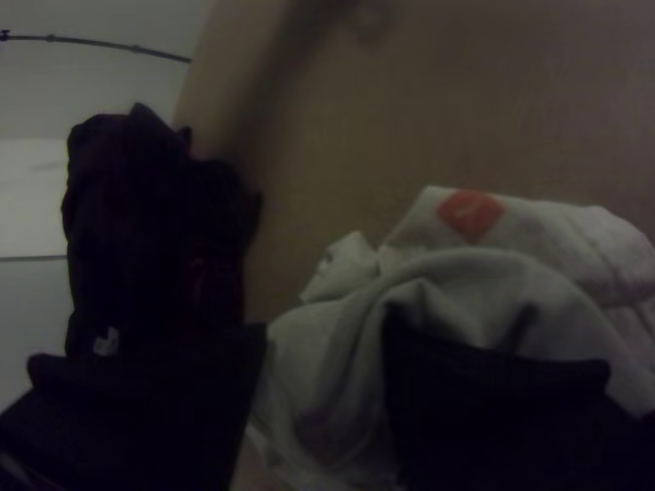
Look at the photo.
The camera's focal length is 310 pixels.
Verify: the point at x=384, y=150 has smaller depth from the camera than the point at x=83, y=235. yes
How long would a straight line from the point at x=384, y=150 to the point at x=486, y=129 be (millimeters)? 58 millimetres
what is distance of the point at x=144, y=60 to the camera
[millimeters] 800 millimetres
Quick one: depth of the point at x=220, y=48 (millimeters)? 301 millimetres
I wonder if the point at x=486, y=129 is further away from the camera than the point at x=233, y=170. no
Estimate depth: the point at x=416, y=45. [millimeters] 145 millimetres
How far do you reckon the point at x=220, y=48 is from the point at x=416, y=45 (millimeters)? 263 millimetres
